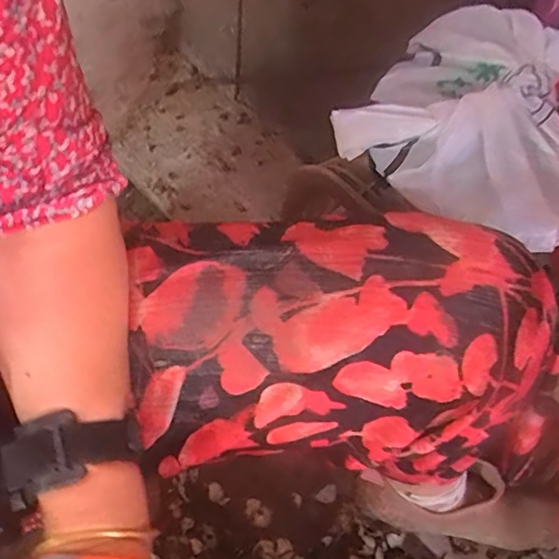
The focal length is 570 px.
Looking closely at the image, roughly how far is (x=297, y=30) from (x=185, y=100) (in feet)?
0.867

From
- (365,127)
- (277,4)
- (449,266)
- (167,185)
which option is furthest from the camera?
(167,185)

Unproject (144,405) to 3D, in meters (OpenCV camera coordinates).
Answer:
(-0.074, 0.070, 0.305)

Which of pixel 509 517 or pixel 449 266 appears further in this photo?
pixel 509 517

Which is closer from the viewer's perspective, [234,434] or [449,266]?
[449,266]

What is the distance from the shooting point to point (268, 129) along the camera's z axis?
3.262 ft

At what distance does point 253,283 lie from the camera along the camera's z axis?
27.7 cm

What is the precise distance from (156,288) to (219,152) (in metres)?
0.696

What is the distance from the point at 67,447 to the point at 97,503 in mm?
30

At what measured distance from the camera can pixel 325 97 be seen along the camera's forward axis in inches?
34.43

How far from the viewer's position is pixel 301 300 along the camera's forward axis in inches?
10.30

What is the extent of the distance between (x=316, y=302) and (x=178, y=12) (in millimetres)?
903

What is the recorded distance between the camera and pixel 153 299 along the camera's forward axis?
30.2 centimetres

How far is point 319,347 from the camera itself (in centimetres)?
25.9

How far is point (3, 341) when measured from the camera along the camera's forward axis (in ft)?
0.933

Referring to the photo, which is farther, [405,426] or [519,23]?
[519,23]

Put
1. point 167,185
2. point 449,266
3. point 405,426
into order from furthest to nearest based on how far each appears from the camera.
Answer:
1. point 167,185
2. point 405,426
3. point 449,266

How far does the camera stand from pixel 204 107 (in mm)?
1012

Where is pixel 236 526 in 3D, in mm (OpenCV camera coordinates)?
(-54, 309, 681)

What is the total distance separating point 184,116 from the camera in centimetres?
100.6

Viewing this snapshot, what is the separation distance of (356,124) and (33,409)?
0.793 ft

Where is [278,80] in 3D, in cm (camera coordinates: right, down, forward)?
(-0.3, -30.8, 93.2)

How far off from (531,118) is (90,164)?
260 millimetres
